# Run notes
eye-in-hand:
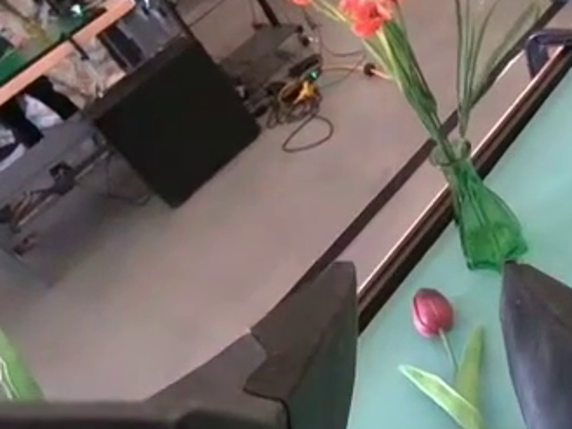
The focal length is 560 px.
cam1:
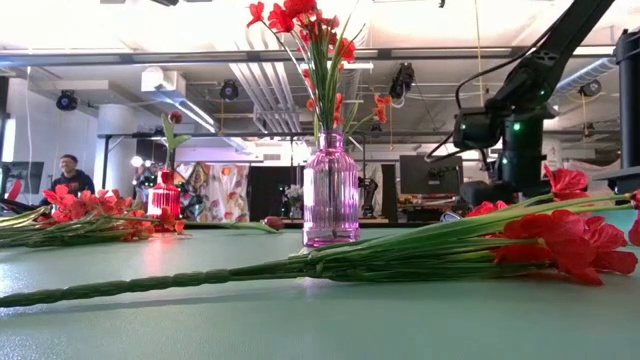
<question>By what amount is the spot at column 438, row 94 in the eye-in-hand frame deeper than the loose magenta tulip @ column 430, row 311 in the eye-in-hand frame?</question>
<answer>186 cm</answer>
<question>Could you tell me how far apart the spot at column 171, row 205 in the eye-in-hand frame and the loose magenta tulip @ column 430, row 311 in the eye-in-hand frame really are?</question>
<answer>244 cm</answer>
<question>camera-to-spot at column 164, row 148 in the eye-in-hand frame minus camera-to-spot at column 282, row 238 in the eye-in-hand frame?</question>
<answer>50 cm</answer>
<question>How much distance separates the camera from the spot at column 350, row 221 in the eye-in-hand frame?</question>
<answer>208 cm</answer>
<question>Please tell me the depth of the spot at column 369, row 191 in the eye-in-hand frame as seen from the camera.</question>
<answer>212 cm</answer>
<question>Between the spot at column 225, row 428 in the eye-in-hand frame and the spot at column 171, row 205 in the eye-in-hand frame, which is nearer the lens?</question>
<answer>The spot at column 225, row 428 in the eye-in-hand frame</answer>
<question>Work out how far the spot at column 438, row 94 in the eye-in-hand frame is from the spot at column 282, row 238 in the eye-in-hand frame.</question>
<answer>91 cm</answer>
